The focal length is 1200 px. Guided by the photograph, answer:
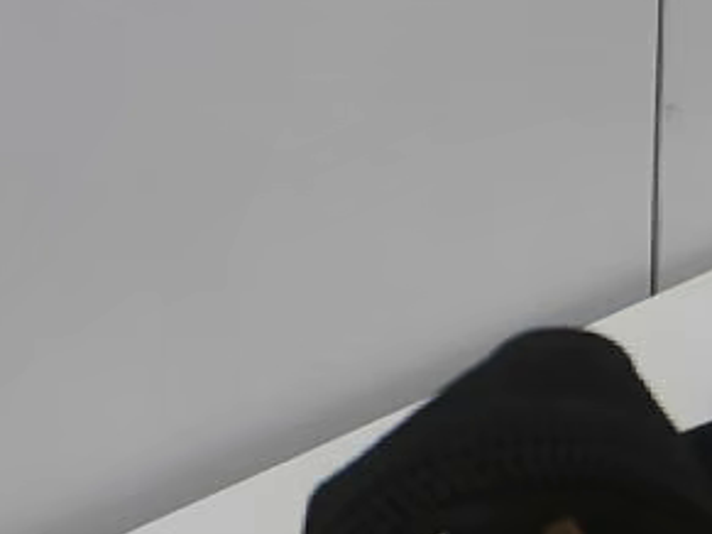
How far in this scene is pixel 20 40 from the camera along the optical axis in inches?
15.94

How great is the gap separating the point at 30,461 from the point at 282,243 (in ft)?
0.438

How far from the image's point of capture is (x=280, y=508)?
0.488m

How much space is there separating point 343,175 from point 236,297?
0.219ft

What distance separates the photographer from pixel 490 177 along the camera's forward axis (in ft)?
1.760

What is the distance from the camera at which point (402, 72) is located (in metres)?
0.490

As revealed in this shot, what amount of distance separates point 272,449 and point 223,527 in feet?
0.193

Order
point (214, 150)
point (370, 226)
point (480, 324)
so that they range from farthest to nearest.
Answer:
point (480, 324)
point (370, 226)
point (214, 150)

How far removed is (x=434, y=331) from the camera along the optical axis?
0.555m

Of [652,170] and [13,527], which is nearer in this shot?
[13,527]

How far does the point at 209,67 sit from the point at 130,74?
3.0cm

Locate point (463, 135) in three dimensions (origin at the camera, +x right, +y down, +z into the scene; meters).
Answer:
(0.046, -0.055, 0.519)

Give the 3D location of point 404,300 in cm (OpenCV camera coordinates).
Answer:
(2.2, 1.5, 53.8)

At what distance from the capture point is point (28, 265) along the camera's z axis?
0.437 meters

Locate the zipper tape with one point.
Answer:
(490, 437)

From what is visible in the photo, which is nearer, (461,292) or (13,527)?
(13,527)

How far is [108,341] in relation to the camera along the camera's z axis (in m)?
0.467

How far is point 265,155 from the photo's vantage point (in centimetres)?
47.1
